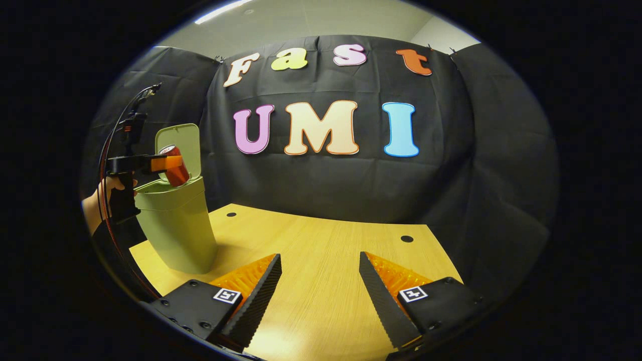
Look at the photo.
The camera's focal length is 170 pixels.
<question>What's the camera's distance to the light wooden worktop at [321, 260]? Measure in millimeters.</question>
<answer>~449 mm</answer>
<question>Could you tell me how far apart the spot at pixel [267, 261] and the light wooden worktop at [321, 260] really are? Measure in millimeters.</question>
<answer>~357 mm</answer>
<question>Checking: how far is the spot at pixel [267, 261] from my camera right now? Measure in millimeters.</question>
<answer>~130 mm</answer>
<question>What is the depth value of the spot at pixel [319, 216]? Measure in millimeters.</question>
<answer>~800 mm</answer>
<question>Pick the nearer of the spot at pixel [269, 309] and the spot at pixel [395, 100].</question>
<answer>The spot at pixel [269, 309]</answer>
